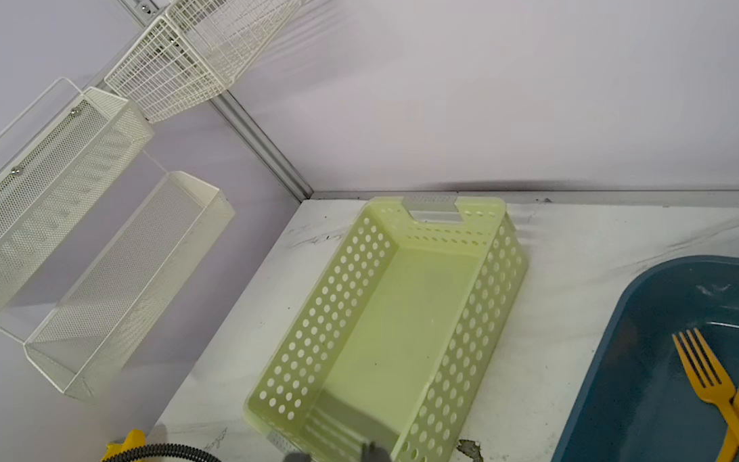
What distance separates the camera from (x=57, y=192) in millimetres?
533

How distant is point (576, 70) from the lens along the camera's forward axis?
0.438 meters

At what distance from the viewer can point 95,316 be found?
26.28 inches

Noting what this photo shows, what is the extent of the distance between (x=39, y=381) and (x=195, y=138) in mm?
432

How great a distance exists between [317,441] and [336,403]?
1.71 inches

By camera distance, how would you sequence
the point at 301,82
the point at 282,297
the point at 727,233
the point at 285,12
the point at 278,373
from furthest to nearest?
the point at 282,297 → the point at 301,82 → the point at 278,373 → the point at 285,12 → the point at 727,233

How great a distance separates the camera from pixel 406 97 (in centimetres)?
58.3

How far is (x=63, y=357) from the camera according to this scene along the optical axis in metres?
0.645

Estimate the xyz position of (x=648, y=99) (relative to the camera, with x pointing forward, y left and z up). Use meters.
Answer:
(0.426, -0.245, 0.111)

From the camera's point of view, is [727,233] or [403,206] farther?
[403,206]

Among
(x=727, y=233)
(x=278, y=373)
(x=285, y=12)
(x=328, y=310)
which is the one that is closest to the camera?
(x=727, y=233)

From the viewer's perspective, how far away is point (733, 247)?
40.2 centimetres

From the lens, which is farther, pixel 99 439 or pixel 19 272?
pixel 99 439

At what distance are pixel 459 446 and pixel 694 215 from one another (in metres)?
0.285

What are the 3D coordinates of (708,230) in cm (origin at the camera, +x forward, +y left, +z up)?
(42.1, -28.9, 0.2)

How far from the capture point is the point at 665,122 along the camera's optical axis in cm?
43.5

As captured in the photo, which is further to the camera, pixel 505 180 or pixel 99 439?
pixel 99 439

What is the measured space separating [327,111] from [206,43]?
202 millimetres

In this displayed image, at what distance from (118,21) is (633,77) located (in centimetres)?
71.8

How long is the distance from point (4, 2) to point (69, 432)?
1.984 ft

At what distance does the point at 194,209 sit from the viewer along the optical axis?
74.3cm

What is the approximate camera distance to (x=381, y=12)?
497 millimetres

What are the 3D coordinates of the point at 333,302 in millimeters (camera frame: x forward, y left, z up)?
(571, 48, -82)
